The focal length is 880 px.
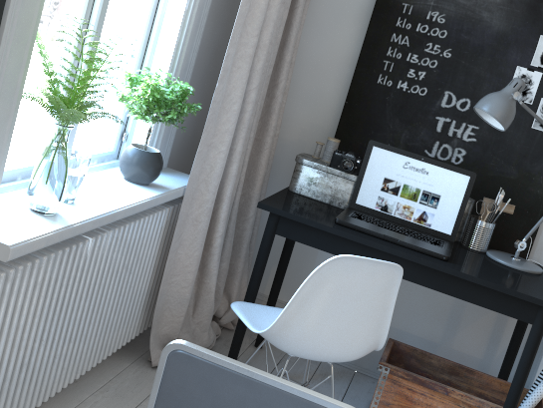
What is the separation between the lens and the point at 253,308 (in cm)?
315

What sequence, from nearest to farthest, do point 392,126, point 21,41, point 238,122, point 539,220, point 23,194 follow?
point 21,41, point 23,194, point 238,122, point 539,220, point 392,126

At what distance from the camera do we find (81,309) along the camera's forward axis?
2785 millimetres

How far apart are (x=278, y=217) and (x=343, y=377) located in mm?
984

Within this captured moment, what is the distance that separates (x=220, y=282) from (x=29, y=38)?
182cm

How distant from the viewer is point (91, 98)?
94.6 inches

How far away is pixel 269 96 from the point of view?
148 inches

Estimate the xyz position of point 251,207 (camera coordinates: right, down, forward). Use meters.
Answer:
(-0.09, 0.02, 3.82)

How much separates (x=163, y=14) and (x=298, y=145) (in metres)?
1.10

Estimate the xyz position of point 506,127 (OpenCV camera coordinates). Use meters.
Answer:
(0.88, -0.29, 3.34)

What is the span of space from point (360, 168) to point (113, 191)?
3.84ft

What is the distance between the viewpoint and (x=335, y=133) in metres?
4.02

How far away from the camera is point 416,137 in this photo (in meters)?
3.88

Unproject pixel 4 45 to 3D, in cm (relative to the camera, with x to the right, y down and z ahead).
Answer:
(-64, -38, 207)

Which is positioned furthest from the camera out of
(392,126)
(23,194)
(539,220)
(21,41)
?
(392,126)

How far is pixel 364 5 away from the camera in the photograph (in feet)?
12.8

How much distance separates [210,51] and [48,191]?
1.43 m

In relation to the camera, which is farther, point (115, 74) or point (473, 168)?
point (473, 168)

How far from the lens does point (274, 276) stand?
397 centimetres

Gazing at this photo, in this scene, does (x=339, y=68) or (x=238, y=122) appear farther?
(x=339, y=68)

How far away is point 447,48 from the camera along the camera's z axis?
3.80 metres

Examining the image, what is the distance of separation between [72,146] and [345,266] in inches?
37.6

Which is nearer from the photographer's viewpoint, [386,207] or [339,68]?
[386,207]
